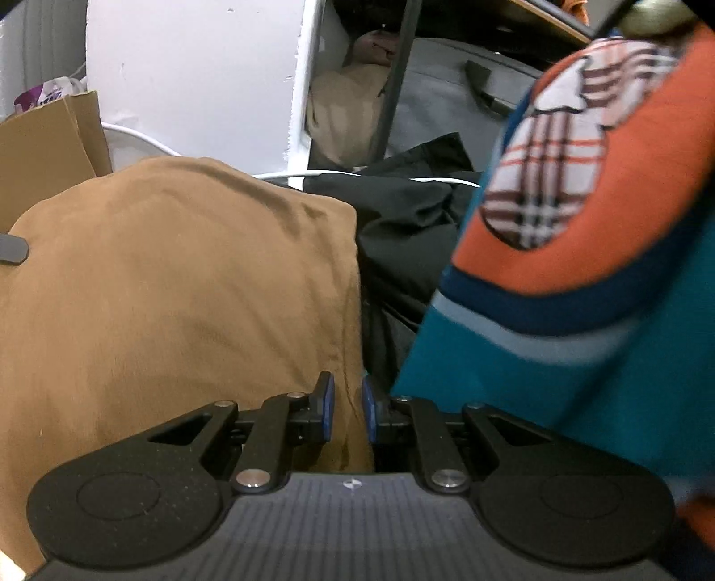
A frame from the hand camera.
> How far away from the viewer does the surface at (416, 192) sit? Tell me briefly.
Around 32.5 cm.
> distance camera the surface at (130, 313)
Tell me briefly.
Approximately 14.1 cm.
> Would the surface at (432, 55) be farther from the viewpoint than the surface at (157, 80)?
Yes
